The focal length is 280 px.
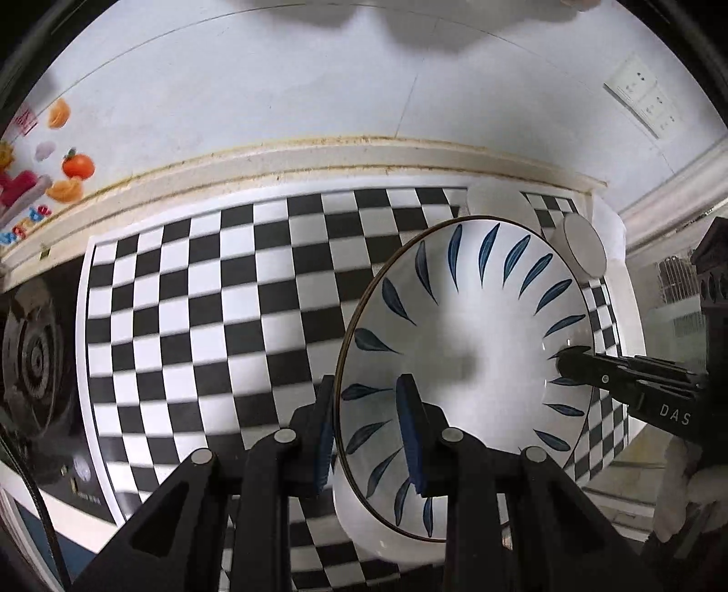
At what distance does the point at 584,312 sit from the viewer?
0.551 feet

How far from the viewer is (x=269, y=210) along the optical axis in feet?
1.101

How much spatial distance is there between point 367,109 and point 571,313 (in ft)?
0.994

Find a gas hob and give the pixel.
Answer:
(32,360)

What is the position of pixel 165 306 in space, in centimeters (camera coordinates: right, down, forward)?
(-25.6, -0.2, 28.2)

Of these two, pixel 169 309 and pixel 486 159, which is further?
pixel 486 159

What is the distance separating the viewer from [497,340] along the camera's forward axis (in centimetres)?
18.4

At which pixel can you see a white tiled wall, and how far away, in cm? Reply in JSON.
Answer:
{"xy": [273, 78], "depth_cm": 20.2}

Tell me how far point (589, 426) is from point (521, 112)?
497mm

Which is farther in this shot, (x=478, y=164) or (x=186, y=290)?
(x=478, y=164)

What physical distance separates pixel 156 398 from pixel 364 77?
43.6 centimetres

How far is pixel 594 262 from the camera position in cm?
33.3

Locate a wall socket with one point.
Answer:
(646, 96)

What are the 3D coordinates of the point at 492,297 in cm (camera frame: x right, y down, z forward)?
(8.5, -0.8, 18.1)

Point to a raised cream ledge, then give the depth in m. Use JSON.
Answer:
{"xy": [319, 155], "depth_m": 0.328}

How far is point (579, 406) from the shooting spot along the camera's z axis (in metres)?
0.158

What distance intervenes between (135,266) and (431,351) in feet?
1.274

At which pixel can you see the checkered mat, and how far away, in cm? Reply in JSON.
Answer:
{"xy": [205, 310], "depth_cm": 29.0}

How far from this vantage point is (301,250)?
32.8 cm

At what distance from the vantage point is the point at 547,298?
18.2 centimetres

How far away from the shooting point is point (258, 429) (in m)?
0.267
